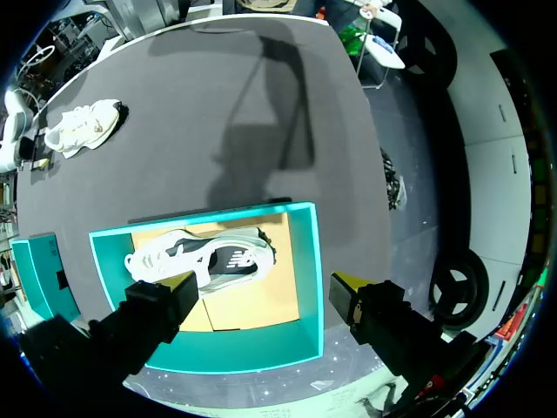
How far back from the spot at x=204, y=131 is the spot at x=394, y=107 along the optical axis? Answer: Approx. 92.8cm.
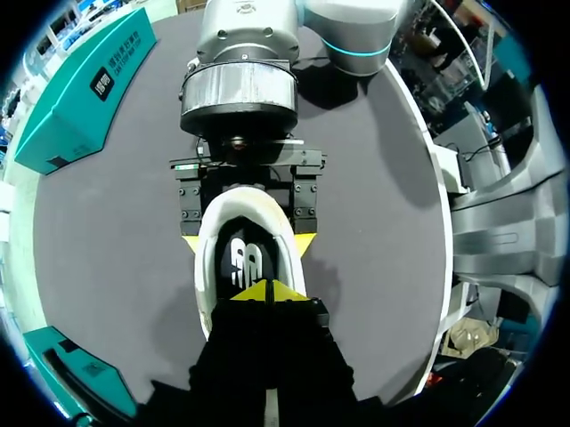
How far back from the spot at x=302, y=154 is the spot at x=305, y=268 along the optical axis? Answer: Approx. 7.0cm.
